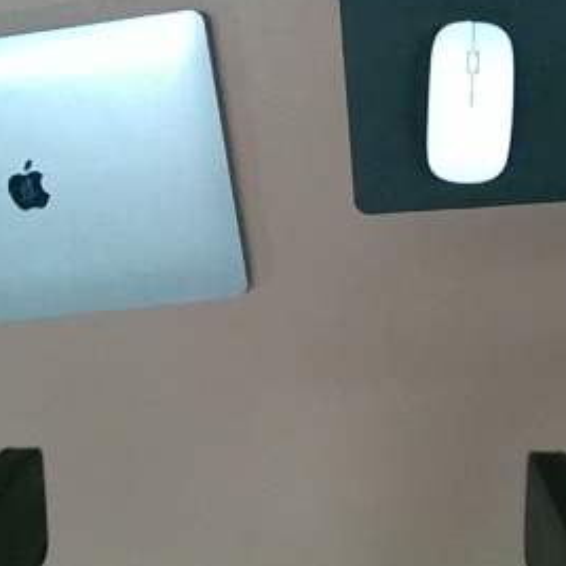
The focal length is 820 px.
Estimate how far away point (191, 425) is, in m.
0.650
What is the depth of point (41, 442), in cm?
65.8
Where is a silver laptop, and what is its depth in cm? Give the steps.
Pixel: (26, 176)
Edge pixels: (4, 39), (45, 317)
Size in the image = √((45 − 4)² + (317 − 39)²) = 281 px
Actual size ≈ 21.1 cm
Depth = focal length × actual size ÷ size in the image = 820 × 21.1 ÷ 281 = 61.6 cm
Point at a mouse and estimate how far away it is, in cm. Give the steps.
Pixel: (472, 70)
Edge pixels: (466, 183), (474, 23)
Size in the image = √((474 − 466)² + (183 − 23)²) = 160 px
Actual size ≈ 11.1 cm
Depth = focal length × actual size ÷ size in the image = 820 × 11.1 ÷ 160 = 56.9 cm
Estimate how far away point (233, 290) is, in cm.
61.9
